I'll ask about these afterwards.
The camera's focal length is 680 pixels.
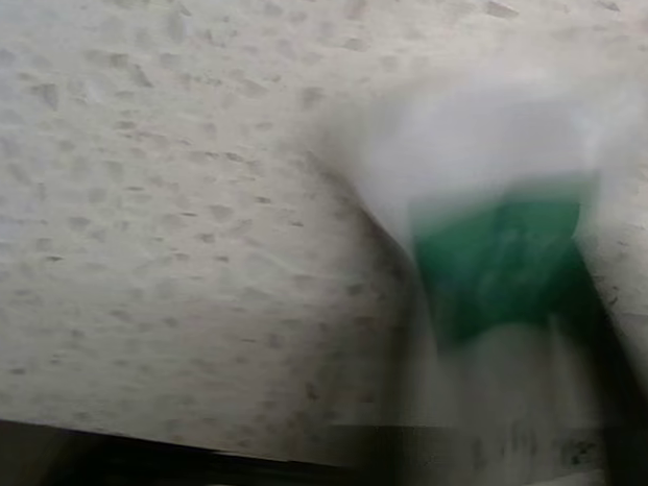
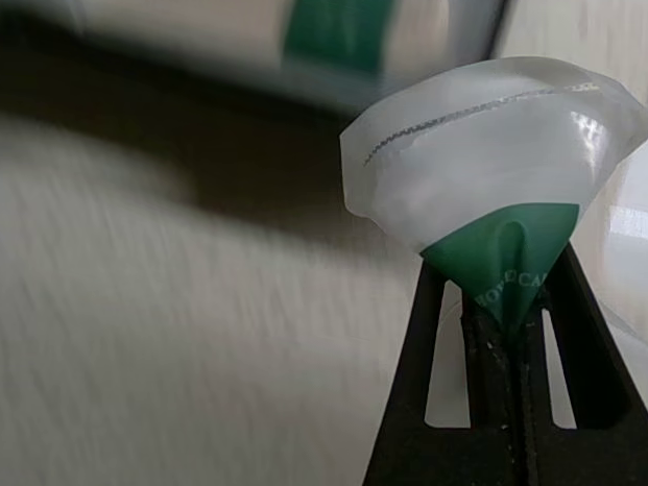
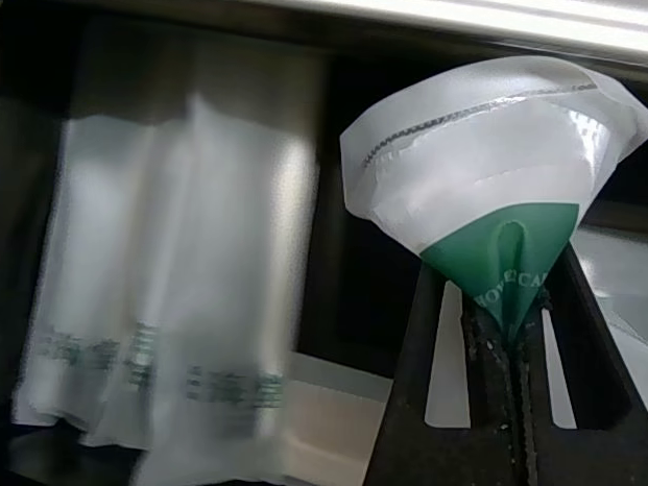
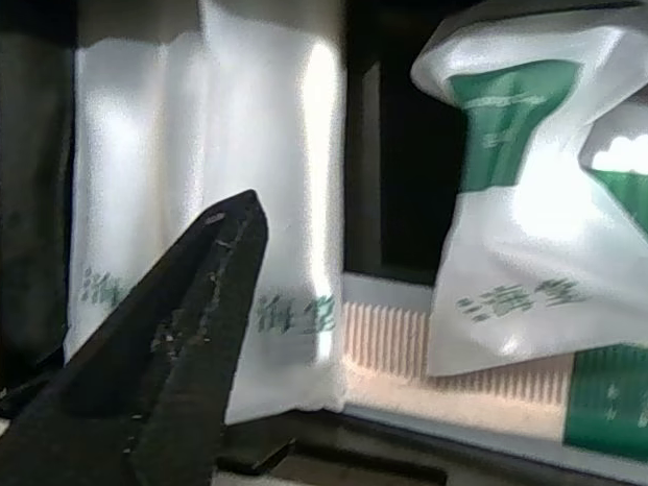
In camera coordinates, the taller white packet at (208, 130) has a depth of one hundred seventy-five millimetres.
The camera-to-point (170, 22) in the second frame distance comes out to one hundred eighty-four millimetres.
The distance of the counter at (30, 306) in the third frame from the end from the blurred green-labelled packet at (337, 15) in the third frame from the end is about one hundred forty millimetres.
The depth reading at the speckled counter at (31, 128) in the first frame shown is one hundred twenty-nine millimetres.
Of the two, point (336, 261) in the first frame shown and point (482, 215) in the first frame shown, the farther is point (336, 261) in the first frame shown.
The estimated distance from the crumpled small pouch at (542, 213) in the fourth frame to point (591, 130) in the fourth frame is twenty-seven millimetres.
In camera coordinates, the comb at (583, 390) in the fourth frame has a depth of one hundred forty-five millimetres.
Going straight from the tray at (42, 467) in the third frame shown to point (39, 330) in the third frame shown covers forty millimetres.
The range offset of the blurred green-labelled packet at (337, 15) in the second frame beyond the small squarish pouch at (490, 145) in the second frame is sixty-six millimetres.
